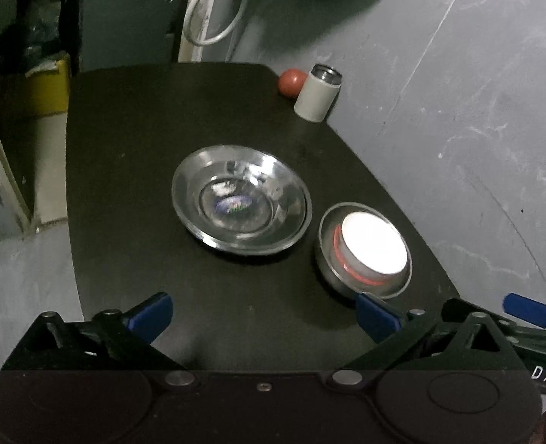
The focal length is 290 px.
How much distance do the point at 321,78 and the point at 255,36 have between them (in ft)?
1.184

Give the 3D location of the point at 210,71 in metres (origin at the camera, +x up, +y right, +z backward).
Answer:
(0.333, -0.135, -0.562)

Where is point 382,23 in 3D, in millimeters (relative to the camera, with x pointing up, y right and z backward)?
(346, 193, -384)

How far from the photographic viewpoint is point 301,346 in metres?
0.268

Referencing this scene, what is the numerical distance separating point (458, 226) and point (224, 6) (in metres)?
0.839

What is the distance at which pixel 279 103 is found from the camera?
554mm

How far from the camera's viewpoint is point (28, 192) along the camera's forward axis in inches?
36.31

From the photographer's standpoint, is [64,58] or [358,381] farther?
[64,58]

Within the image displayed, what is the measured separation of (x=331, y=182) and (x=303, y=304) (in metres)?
0.219

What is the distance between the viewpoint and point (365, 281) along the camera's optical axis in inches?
10.92

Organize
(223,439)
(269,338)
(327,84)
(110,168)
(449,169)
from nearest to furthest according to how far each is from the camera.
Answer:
(223,439) < (269,338) < (110,168) < (449,169) < (327,84)

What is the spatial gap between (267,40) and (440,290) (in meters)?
0.705

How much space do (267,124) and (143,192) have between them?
10.39 inches

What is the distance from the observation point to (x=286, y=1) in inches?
21.56

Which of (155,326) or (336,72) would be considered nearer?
(155,326)

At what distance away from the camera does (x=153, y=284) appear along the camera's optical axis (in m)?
0.261

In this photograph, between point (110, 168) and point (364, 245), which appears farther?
point (110, 168)

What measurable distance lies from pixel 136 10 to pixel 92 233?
3.401 feet

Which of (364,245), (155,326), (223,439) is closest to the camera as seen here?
(223,439)

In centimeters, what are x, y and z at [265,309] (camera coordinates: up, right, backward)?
(-8.9, -0.7, -28.3)

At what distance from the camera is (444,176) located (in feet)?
1.268

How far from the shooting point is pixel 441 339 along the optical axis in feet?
0.275

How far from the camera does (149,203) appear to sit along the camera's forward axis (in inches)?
12.47
